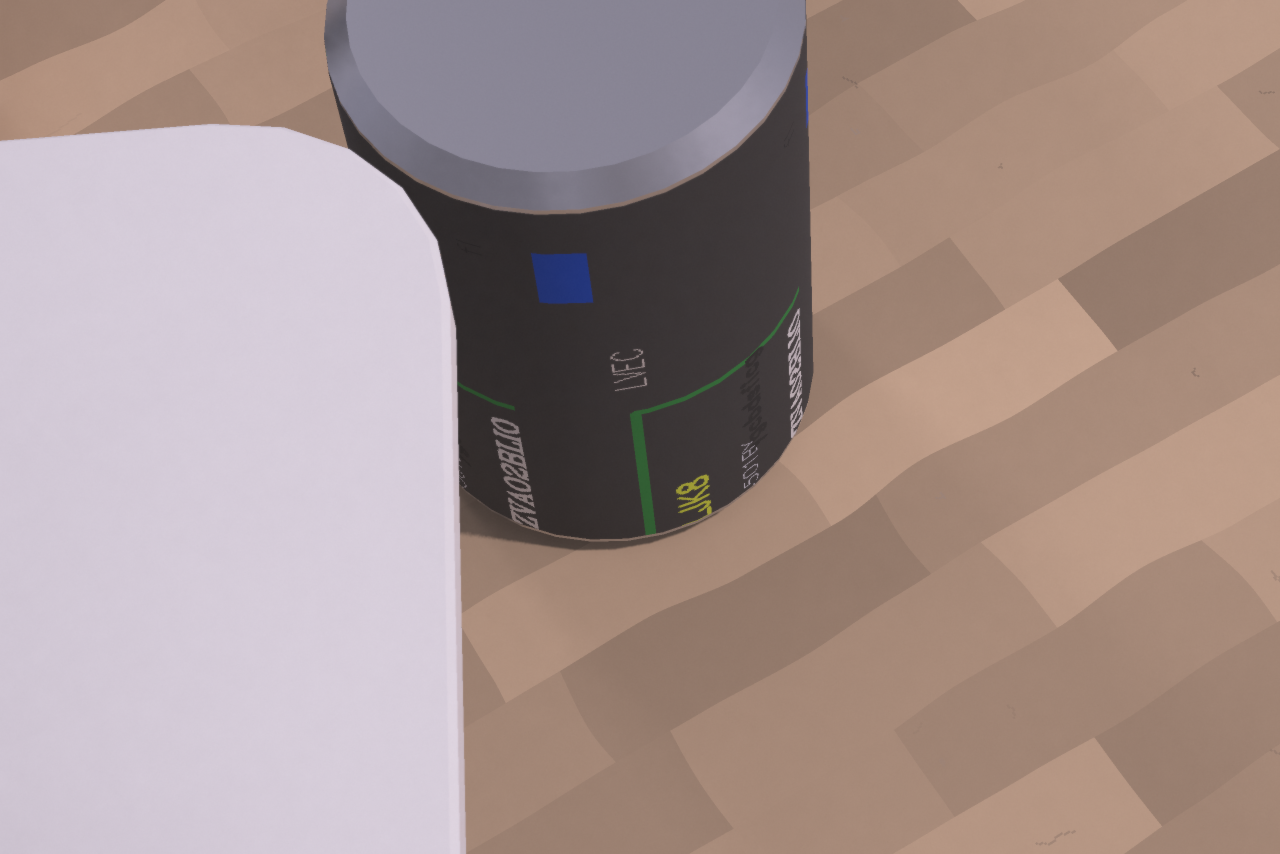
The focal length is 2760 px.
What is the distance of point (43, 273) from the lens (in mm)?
345

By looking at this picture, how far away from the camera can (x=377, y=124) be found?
0.411 meters

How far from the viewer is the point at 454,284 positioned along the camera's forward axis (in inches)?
16.91

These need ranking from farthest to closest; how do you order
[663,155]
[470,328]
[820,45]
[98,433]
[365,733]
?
[820,45]
[470,328]
[663,155]
[98,433]
[365,733]

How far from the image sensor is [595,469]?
469 millimetres

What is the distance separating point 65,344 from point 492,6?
0.107 m

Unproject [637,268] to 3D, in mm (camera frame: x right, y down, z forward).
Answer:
(0, -24, 419)

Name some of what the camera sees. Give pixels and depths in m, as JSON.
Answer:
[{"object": "can", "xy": [602, 239], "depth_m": 0.410}]

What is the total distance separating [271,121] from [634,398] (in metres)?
0.135

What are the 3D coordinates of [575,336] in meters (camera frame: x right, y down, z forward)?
(-0.010, -0.014, 0.433)

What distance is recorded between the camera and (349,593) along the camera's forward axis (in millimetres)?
319

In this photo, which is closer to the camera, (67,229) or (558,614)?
(67,229)

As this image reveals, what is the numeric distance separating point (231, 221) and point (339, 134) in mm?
201

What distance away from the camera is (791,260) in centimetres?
45.2

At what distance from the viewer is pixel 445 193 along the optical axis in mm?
407

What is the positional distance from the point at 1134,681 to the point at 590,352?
11.5 cm

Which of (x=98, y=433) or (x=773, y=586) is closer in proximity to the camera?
(x=98, y=433)

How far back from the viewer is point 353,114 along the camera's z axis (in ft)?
1.358
